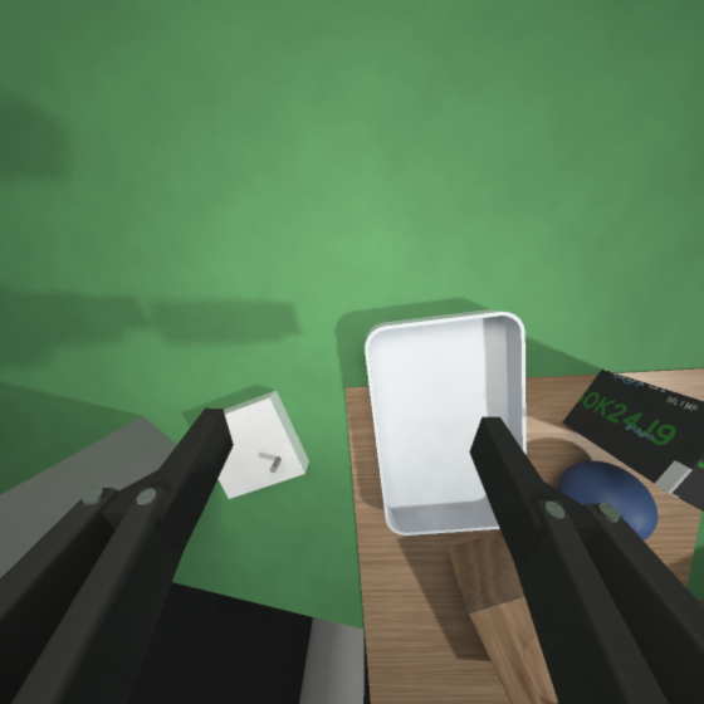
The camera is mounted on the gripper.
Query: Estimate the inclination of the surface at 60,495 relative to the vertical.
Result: 0 deg.
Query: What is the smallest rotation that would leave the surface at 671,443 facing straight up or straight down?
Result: 90 deg.
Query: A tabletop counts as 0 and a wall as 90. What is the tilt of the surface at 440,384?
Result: 0 deg.
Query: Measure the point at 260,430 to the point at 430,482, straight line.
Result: 151 millimetres.
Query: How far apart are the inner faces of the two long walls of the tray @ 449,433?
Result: 106 millimetres.
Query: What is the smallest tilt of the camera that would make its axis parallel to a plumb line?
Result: 12 deg.
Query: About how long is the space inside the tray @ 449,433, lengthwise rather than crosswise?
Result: 169 millimetres.
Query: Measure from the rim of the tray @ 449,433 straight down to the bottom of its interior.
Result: 22 millimetres.
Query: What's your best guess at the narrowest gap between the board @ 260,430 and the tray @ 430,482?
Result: 62 millimetres.
